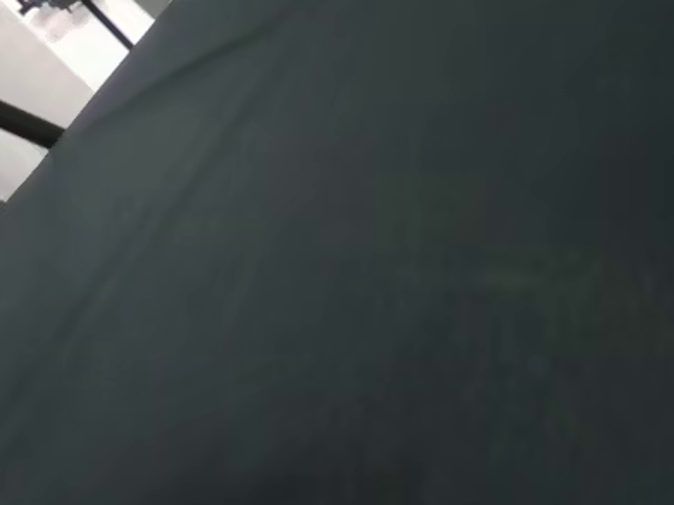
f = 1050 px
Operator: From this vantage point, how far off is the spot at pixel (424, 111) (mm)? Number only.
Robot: 384
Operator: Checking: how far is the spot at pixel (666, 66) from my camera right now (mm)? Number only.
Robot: 296
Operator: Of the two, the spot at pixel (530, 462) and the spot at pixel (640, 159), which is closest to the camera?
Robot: spot at pixel (530, 462)
